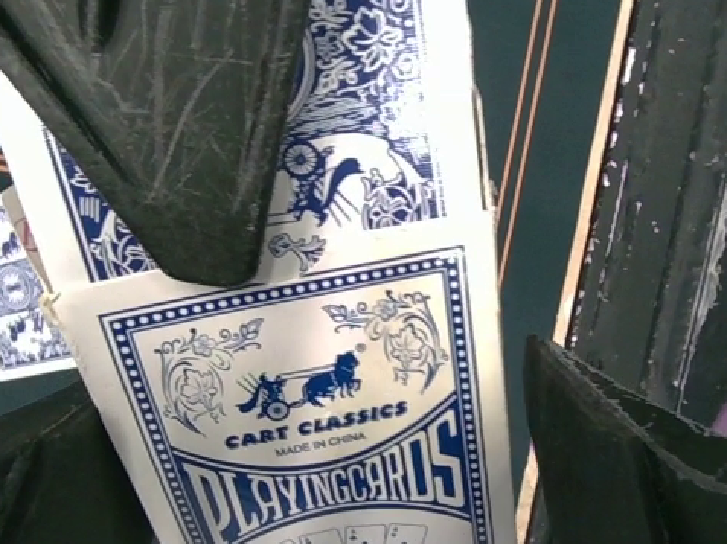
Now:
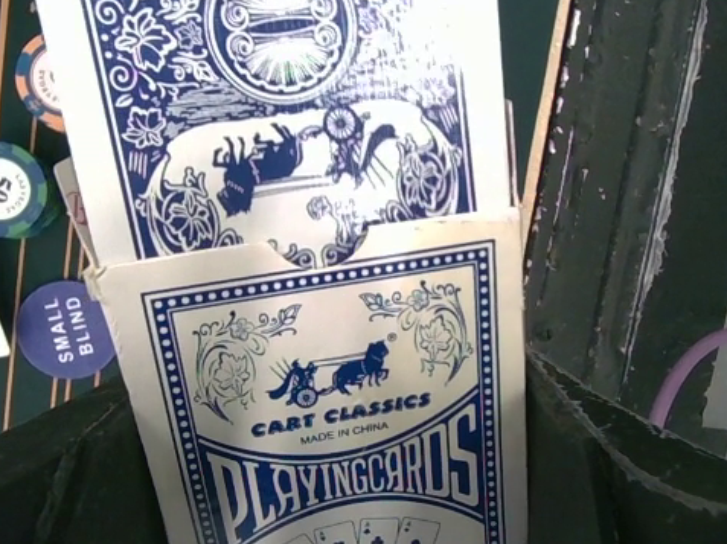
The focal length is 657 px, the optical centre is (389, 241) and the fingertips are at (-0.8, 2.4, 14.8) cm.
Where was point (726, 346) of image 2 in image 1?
out of view
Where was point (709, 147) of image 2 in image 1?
out of view
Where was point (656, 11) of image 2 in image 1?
[710, 49]
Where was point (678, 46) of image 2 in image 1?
out of view
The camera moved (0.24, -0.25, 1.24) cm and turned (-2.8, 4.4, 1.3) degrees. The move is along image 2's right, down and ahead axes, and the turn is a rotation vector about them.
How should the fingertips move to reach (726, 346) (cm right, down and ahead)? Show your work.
Same point in image 1: out of view, so can't triangulate
Depth by eye ≈ 34.1 cm
Right of the camera = (x - centre x) · depth / focal length = (726 - 389) · 34.1 / 657 = 17.5 cm
Down from the camera = (y - centre y) · depth / focal length = (346 - 241) · 34.1 / 657 = 5.4 cm
From the fingertips = (right, down, depth) - fingertips = (17.5, 5.4, 34.1) - (-0.8, 2.4, 14.8) = (18.3, 3.0, 19.3) cm
Between the fingers? no
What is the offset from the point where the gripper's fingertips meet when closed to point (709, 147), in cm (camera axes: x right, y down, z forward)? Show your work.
Same point in image 1: out of view, so can't triangulate
Depth by eye ≈ 32.6 cm
Right of the camera = (x - centre x) · depth / focal length = (709 - 389) · 32.6 / 657 = 15.9 cm
Down from the camera = (y - centre y) · depth / focal length = (147 - 241) · 32.6 / 657 = -4.7 cm
From the fingertips = (right, down, depth) - fingertips = (15.9, -4.7, 32.6) - (-0.8, 2.4, 14.8) = (16.7, -7.1, 17.8) cm
Between the fingers? no
